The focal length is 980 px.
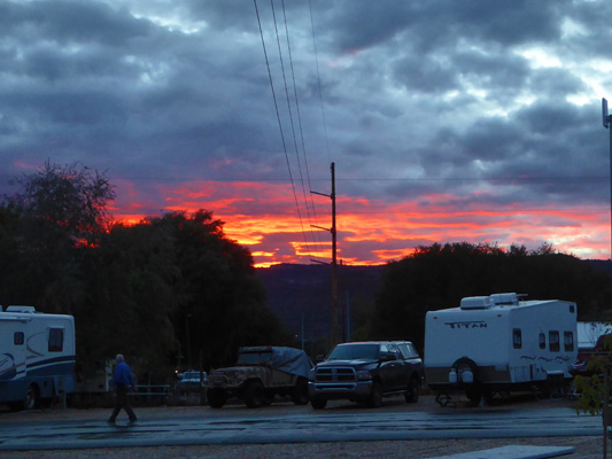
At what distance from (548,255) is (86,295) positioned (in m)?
46.0

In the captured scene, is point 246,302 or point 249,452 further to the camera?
point 246,302

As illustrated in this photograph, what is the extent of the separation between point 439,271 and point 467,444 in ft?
194

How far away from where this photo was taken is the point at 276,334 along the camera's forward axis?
73.7m

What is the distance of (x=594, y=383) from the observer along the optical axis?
10.1 meters

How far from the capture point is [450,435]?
16549 millimetres

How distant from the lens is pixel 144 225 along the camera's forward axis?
151ft

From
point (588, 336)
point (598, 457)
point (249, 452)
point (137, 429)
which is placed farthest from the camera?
point (588, 336)

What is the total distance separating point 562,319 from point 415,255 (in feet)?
155

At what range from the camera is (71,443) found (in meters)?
17.3

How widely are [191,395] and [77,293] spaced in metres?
11.3

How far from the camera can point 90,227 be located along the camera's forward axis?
4202 cm

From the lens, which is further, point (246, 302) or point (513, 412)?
point (246, 302)

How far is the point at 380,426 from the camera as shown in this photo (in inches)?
764

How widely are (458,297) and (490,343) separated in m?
44.8

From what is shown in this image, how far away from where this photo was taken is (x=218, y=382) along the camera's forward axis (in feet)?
97.3

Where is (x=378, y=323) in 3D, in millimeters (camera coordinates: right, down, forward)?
(5606, 7250, 75499)

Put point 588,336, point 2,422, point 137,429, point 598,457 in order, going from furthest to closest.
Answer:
point 588,336, point 2,422, point 137,429, point 598,457

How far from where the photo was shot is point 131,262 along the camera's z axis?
4263 centimetres

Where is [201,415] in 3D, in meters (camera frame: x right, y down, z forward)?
(-2.80, 5.00, 26.18)

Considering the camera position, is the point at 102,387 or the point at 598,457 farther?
the point at 102,387

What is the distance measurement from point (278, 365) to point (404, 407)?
4984 mm

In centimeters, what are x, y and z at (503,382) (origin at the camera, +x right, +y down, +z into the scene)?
(526, 409, 2594)
